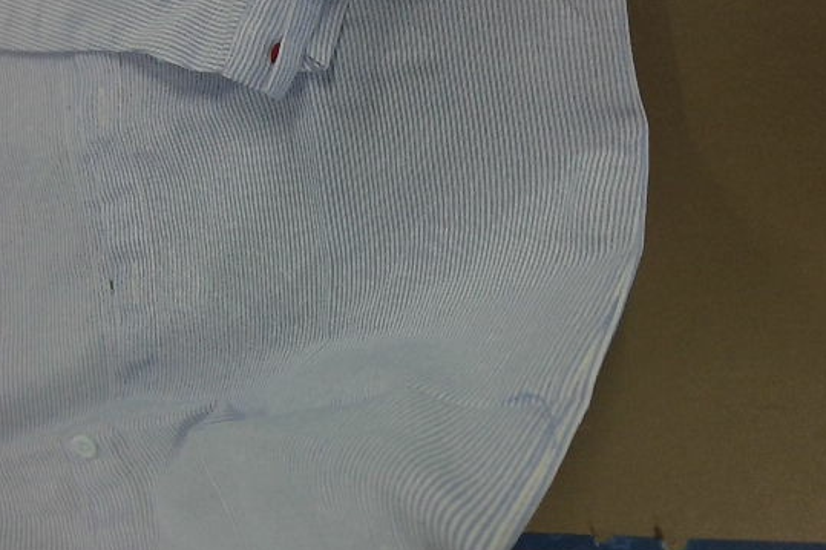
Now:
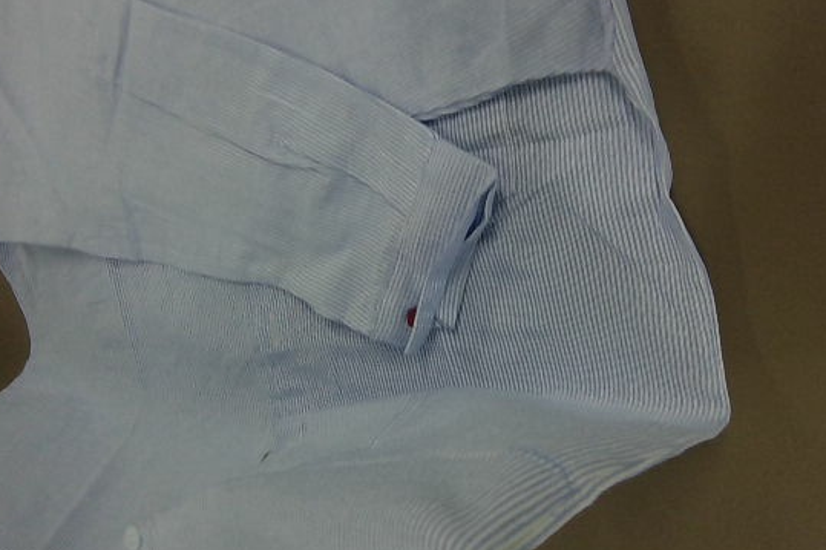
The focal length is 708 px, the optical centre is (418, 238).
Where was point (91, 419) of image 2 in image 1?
out of view
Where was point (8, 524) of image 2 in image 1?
out of view
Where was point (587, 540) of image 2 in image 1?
hidden
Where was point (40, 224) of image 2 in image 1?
out of view
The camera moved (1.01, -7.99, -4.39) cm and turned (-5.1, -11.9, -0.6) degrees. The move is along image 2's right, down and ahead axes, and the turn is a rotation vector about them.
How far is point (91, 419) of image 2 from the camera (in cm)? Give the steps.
Match in image 1: out of view, so can't triangulate
Depth by eye ≈ 54.3 cm
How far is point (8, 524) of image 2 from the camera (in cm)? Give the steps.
Match in image 1: out of view, so can't triangulate
Depth by eye ≈ 48.9 cm
